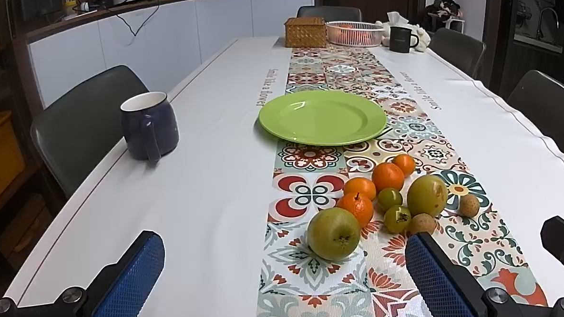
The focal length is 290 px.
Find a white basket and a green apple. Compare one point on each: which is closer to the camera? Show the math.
White basket: at (355, 33), depth: about 104.6 cm
Green apple: at (333, 233), depth: about 24.4 cm
Compare the depths: 24.4 < 104.6
Closer to the camera: green apple
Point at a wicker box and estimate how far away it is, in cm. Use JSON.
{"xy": [305, 32], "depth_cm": 104.2}
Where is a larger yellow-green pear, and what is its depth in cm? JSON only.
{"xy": [427, 195], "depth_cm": 28.0}
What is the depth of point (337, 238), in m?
0.24
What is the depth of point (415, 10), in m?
2.18
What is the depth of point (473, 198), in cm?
28.8
